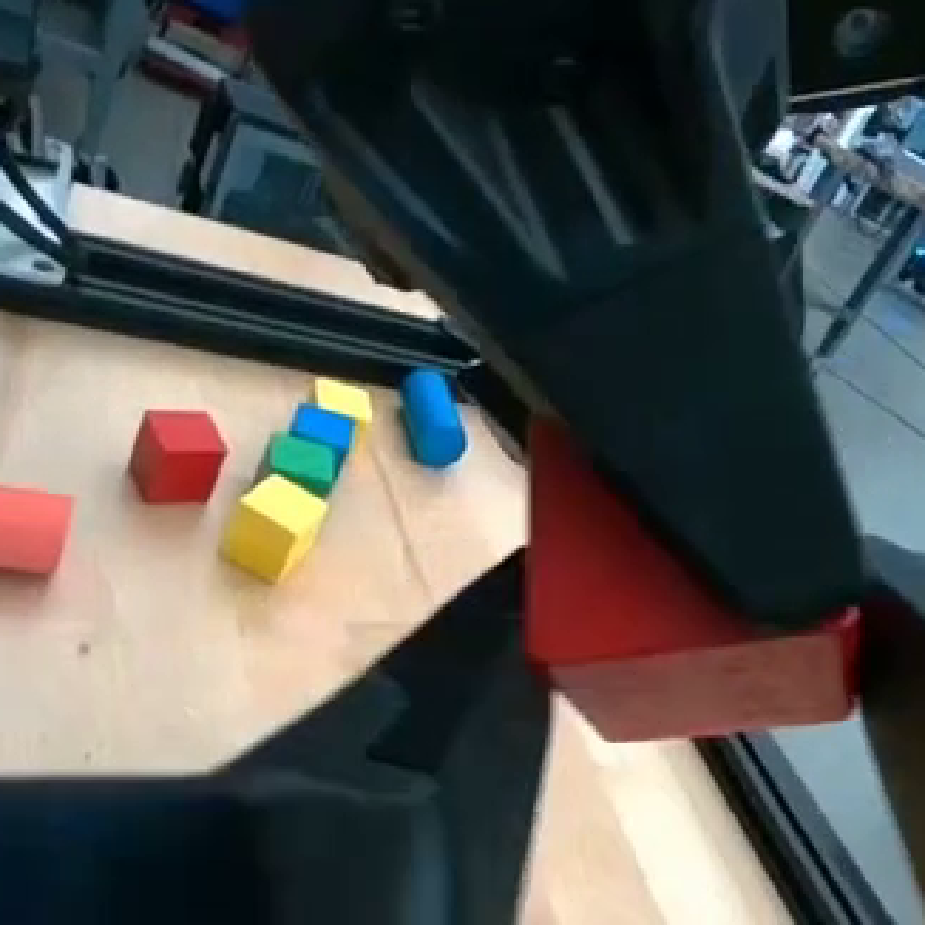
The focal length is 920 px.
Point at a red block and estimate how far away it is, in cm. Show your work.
Position in the image: (180, 452)
Edges: (131, 458), (222, 458)
Span in the image = 222 − 131 = 91 px
Actual span ≈ 3.9 cm
Depth = focal length × actual span ÷ span in the image = 920 × 3.9 ÷ 91 = 39.4 cm
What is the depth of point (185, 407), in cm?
47.0
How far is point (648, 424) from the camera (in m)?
0.085
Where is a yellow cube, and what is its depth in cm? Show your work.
Position in the image: (282, 512)
Edges: (252, 570), (294, 486)
Span in the image = √((294 − 252)² + (570 − 486)²) = 94 px
Actual span ≈ 3.9 cm
Depth = focal length × actual span ÷ span in the image = 920 × 3.9 ÷ 94 = 38.2 cm
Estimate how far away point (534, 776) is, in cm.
9.0
